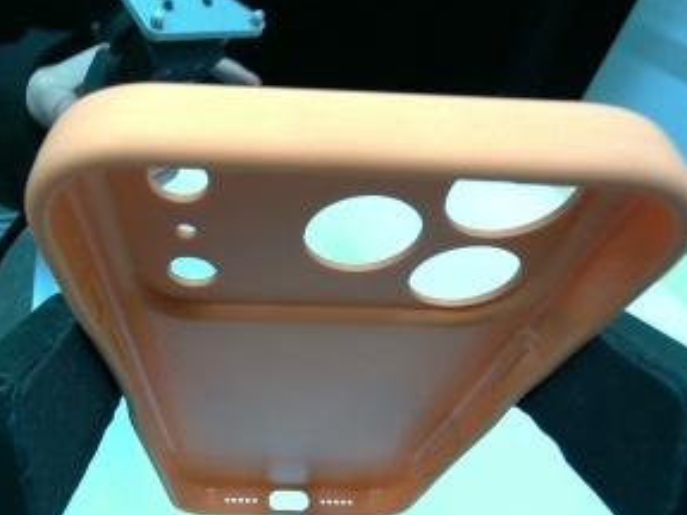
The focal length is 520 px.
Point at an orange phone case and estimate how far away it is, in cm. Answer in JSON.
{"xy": [339, 337], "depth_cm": 8.4}
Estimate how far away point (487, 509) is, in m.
0.285
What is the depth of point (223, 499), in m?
0.169
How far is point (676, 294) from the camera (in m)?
0.454
